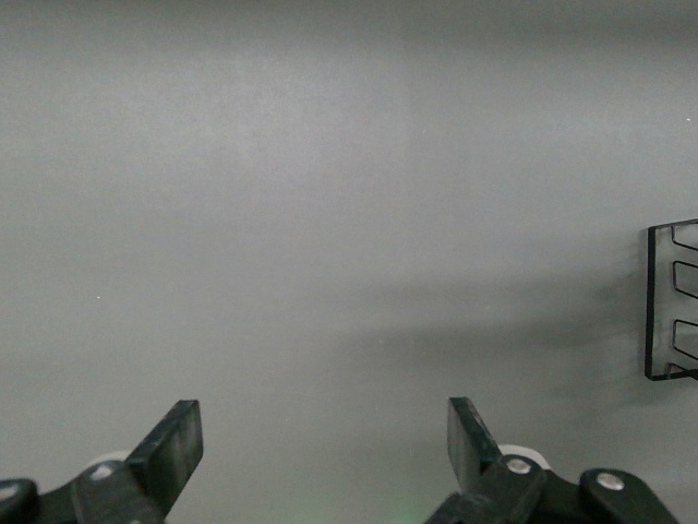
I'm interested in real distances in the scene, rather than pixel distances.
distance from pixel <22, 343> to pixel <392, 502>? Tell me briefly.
approx 59.5 cm
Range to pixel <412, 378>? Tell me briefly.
Maybe 61.3 cm.
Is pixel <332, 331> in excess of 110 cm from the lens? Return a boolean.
False
